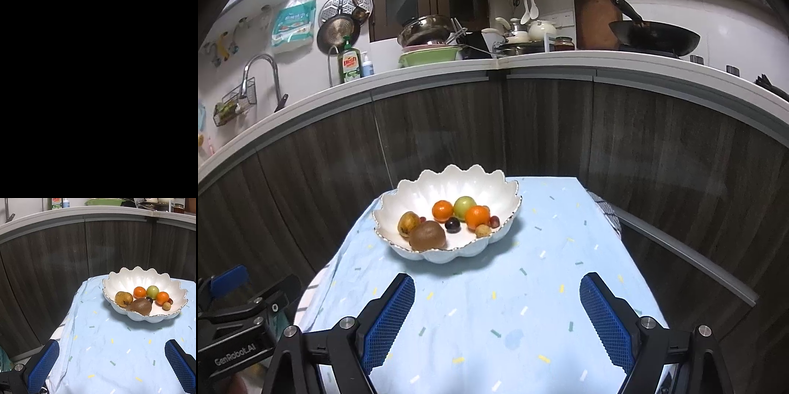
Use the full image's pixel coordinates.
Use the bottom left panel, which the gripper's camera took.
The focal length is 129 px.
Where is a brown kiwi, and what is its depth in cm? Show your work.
Pixel: (141, 305)
Opposite edges: (131, 302), (151, 309)
Size in the image = sqrt((151 - 131)^2 + (309 - 302)^2) = 21 px
Physical size ≈ 5.9 cm
Distance from the camera = focal length * physical size / size in the image = 129 * 5.9 / 21 = 36.2 cm
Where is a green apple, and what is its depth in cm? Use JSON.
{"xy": [152, 291], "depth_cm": 42.1}
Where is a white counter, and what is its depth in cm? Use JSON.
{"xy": [92, 211], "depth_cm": 45.7}
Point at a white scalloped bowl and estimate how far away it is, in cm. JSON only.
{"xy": [174, 286], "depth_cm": 43.7}
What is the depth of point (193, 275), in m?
0.578
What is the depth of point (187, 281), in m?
0.563
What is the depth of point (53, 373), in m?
0.226
